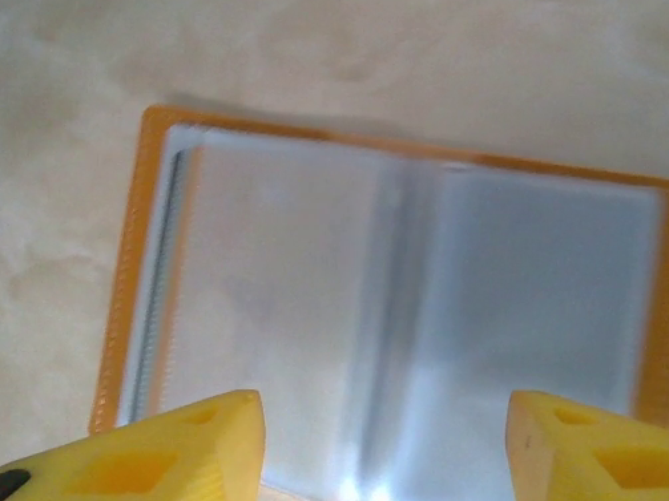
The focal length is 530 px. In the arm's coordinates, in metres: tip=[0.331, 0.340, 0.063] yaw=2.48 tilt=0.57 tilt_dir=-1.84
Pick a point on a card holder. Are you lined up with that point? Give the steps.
Card holder: pixel (410, 320)
Spot straight below the gripper: (424, 367)
Offset right in the image: about -0.003 m
Offset up in the image: about 0.012 m
Image right, in the arm's axes = (cos(yaw), sin(yaw)) = (cos(2.48), sin(2.48)) = (-0.789, 0.614)
Image up, in the arm's axes = (-sin(yaw), cos(yaw)) = (-0.614, -0.789)
Move = offset right * image right + offset up * image up = -0.003 * (-0.789, 0.614) + 0.012 * (-0.614, -0.789) = (-0.005, -0.011) m
Target = tip + move = (0.331, 0.340) + (-0.005, -0.011) = (0.326, 0.329) m
Length of the move = sqrt((-0.005)^2 + (-0.011)^2) = 0.012 m
Lined up (within 0.02 m)? 0.012 < 0.02, so yes
